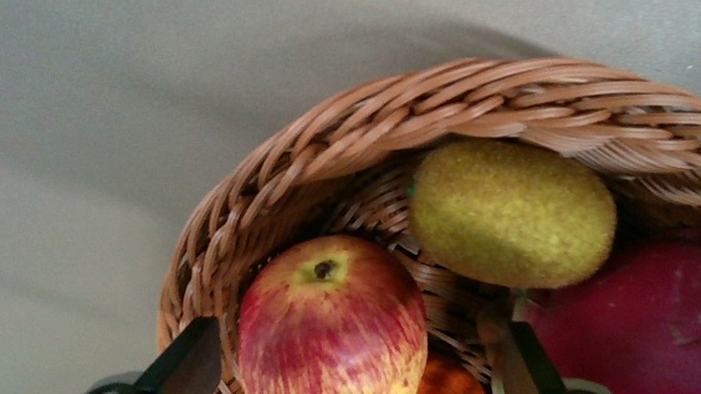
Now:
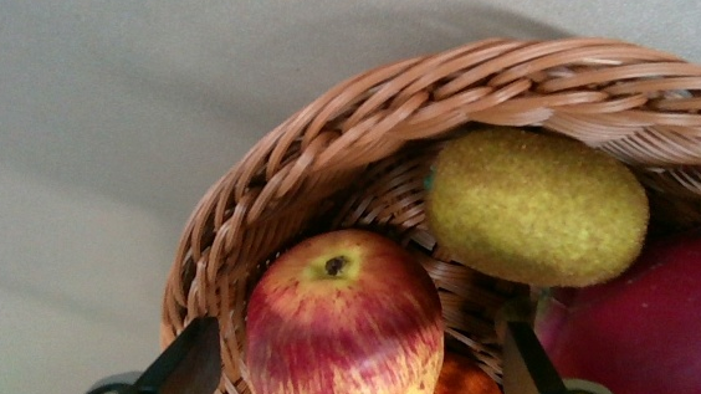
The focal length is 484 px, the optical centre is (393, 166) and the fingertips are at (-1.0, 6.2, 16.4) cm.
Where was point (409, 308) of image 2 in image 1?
[393, 309]
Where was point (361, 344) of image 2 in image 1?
[347, 343]
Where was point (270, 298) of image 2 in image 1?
[261, 301]
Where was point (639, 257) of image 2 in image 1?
[608, 260]
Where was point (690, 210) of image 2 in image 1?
[660, 215]
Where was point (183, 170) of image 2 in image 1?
[178, 178]
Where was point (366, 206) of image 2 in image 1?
[353, 213]
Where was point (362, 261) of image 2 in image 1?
[349, 265]
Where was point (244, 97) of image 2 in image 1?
[237, 108]
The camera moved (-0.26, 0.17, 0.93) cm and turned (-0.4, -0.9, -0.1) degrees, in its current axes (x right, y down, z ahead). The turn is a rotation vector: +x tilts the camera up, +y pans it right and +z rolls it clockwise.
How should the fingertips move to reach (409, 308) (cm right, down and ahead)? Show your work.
In image 1: (393, 309)
Lens distortion: small
Corrected for the turn = (393, 309) rotated by (0.4, 0.9, 0.1) degrees = (400, 305)
Parallax in x = 400 − 409 = -9 px, too small to triangulate
Depth ≈ 15.2 cm
Right of the camera = (x − centre x) × depth ÷ focal length = (409 − 393) × 15.2 ÷ 484 = 0.5 cm
Down from the camera = (y − centre y) × depth ÷ focal length = (308 − 166) × 15.2 ÷ 484 = 4.5 cm
From the fingertips = (right, down, depth) − fingertips = (0.5, 4.5, 15.2) − (-1.0, 6.2, 16.4) = (1.5, -1.7, -1.2) cm
Between the fingers? no
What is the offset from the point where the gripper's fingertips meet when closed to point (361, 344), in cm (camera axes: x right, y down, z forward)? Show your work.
In image 1: (347, 343)
Lens distortion: small
Corrected for the turn = (347, 343) rotated by (0.4, 0.9, 0.1) degrees = (354, 339)
Parallax in x = 354 − 361 = -7 px, too small to triangulate
Depth ≈ 14.2 cm
Right of the camera = (x − centre x) × depth ÷ focal length = (361 − 393) × 14.2 ÷ 484 = -0.9 cm
Down from the camera = (y − centre y) × depth ÷ focal length = (344 − 166) × 14.2 ÷ 484 = 5.2 cm
From the fingertips = (right, down, depth) − fingertips = (-0.9, 5.2, 14.2) − (-1.0, 6.2, 16.4) = (0.1, -1.0, -2.2) cm
Between the fingers? maybe
